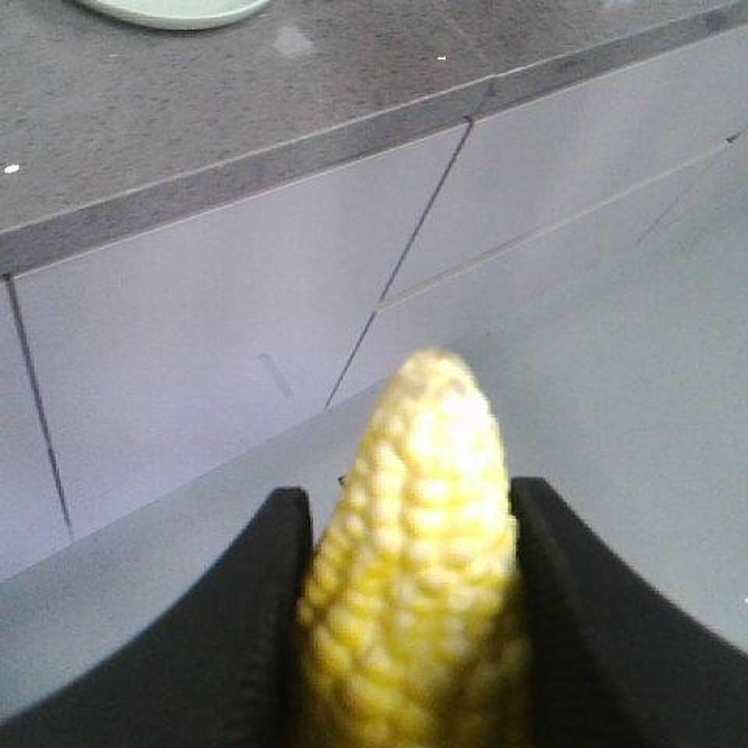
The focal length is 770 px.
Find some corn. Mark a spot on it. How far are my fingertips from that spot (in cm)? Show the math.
Where the fingertips would meet: at (408, 528), depth ~ 12.0 cm
Corn: at (412, 631), depth ~ 8.3 cm
Ahead = object depth - fingertip depth = 8.3 - 12.0 = -3.7 cm
Right of the fingertips ~ 0.0 cm
Down from the fingertips ~ 0.2 cm
Total distance = sqrt(ahead**2 + right**2 + down**2) = sqrt((-3.7)**2 + 0.0**2 + 0.2**2) = 3.7 cm
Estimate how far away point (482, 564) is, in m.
0.089
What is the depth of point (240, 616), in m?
0.080
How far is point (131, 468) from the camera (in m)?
0.912
